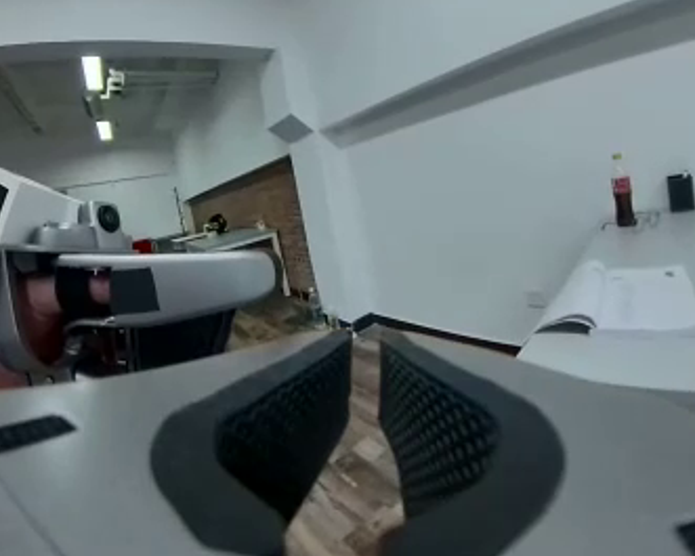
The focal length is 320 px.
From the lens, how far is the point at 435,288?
1.917 m

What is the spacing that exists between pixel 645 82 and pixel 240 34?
89.73 inches

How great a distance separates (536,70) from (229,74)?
3306mm

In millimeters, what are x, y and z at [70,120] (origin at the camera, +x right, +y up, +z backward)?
(-5367, 2561, -4412)

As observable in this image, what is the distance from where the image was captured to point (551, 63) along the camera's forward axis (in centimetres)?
94.2

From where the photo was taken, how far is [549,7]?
740mm

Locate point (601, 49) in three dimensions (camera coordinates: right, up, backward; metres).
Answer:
(0.980, 0.785, -0.776)

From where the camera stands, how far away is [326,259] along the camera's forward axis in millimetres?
2392

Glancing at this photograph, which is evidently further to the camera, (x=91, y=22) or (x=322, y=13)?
(x=322, y=13)

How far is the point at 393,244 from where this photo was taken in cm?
205.9

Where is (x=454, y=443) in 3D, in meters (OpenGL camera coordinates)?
(0.027, -0.045, -0.082)

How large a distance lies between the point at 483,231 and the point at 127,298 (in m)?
1.607

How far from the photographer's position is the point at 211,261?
149mm

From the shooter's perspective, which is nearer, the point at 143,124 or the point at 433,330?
the point at 433,330

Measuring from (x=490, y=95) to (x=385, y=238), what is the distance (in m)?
1.135

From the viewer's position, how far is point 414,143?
1639 millimetres

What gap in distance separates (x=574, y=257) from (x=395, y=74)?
123.1 cm

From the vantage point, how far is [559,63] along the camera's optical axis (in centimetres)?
91.9

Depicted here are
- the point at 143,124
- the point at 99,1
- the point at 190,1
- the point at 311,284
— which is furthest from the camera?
the point at 143,124

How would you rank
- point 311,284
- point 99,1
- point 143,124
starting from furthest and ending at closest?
point 143,124
point 311,284
point 99,1

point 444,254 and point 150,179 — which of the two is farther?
point 150,179

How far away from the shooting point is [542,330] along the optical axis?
0.541 meters

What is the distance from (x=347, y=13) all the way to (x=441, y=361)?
81.03 inches
